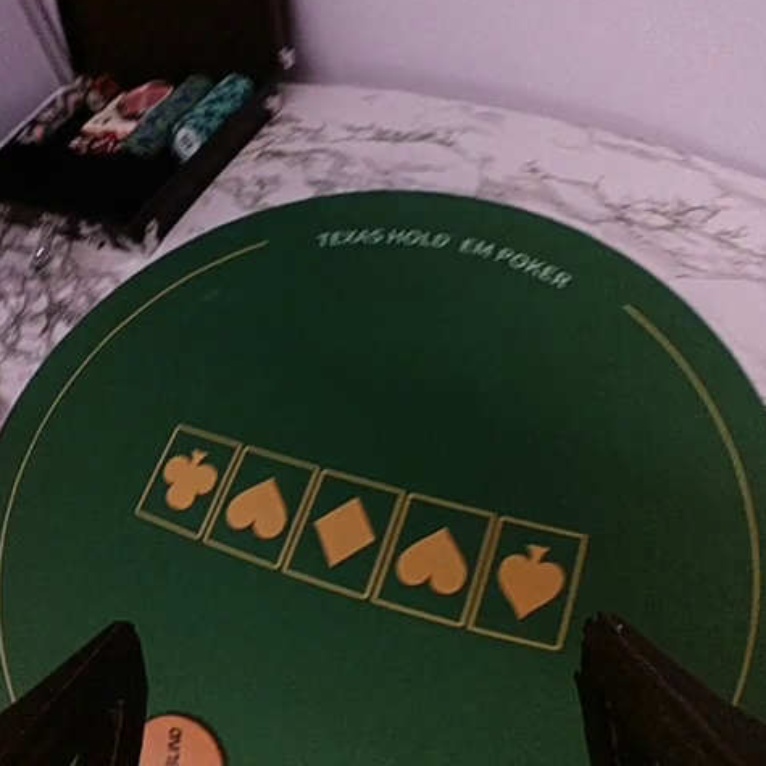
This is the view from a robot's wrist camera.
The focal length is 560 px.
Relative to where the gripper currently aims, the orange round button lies eighty-six millimetres left and one hundred fifty-seven millimetres down.
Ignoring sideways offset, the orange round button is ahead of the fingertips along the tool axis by fifty-four millimetres.
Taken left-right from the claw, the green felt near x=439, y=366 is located forty-three millimetres right.
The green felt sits three hundred millimetres from the camera.
